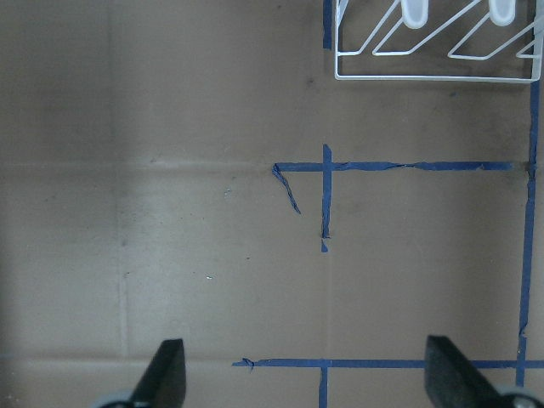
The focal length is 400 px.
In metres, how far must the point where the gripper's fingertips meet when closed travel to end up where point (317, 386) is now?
0.370

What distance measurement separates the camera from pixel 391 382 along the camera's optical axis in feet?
1.589

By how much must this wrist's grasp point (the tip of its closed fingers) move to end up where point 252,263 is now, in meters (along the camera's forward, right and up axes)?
(0.318, -0.038, -0.014)

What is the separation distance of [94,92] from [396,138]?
1.176 feet

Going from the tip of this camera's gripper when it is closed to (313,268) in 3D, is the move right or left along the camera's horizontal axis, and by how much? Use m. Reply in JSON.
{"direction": "right", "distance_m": 0.036}

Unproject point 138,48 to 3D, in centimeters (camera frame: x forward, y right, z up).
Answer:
(46.1, -15.7, 18.2)

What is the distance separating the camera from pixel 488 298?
1.551 feet

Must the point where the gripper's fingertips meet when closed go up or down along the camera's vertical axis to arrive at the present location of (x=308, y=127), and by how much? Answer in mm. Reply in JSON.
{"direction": "up", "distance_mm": 147}

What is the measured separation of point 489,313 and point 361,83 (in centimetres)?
31.3

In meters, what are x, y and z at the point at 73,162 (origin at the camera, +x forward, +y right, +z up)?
(0.474, -0.240, 0.049)

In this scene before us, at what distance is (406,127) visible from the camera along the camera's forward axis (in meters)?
0.460

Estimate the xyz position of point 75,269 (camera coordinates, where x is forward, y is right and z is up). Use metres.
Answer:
(0.485, -0.244, -0.081)

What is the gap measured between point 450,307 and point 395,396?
0.129m

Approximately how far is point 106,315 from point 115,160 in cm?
19.2

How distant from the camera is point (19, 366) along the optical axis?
1.635 feet

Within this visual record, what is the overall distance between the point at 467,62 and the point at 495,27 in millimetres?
50

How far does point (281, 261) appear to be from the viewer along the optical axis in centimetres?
47.6

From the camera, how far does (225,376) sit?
0.491m

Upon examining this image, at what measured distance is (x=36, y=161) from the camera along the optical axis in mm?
475

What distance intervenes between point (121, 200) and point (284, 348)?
0.881ft

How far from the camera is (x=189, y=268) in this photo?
1.576ft

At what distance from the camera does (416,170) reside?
18.23 inches

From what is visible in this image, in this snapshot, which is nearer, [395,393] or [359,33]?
[359,33]
